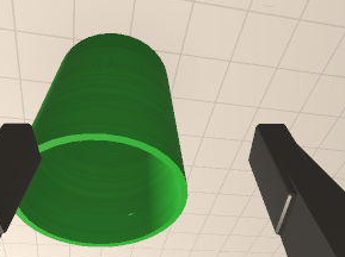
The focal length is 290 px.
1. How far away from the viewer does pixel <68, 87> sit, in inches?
5.0 in
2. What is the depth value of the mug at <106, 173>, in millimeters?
178 mm
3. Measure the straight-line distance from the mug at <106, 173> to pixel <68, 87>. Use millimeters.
70 mm
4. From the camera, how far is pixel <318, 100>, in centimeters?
22.2 cm
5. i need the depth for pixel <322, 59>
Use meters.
0.199 m
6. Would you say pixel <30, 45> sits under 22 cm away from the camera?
yes
